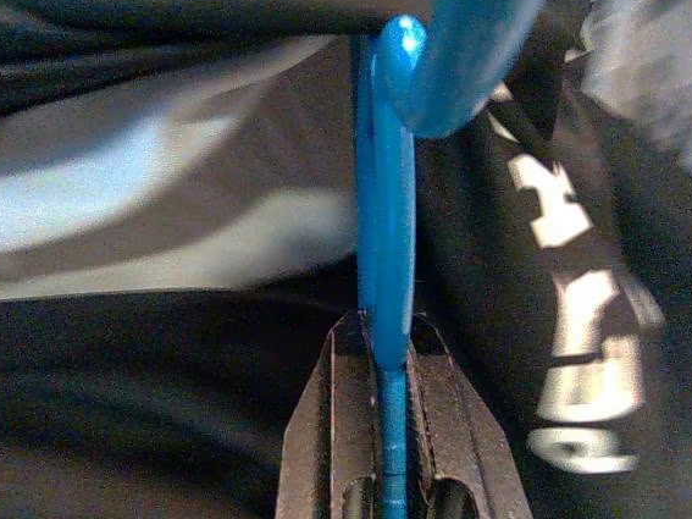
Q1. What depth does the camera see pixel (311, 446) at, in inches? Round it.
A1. About 3in.

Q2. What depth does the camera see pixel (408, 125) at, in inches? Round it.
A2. About 3in.

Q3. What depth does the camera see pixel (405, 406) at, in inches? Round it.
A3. About 3in.

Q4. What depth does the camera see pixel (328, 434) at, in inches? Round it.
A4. About 3in.

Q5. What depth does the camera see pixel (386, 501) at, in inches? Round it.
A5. About 3in.

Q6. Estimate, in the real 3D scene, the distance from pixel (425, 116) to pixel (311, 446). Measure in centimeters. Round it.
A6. About 5cm.

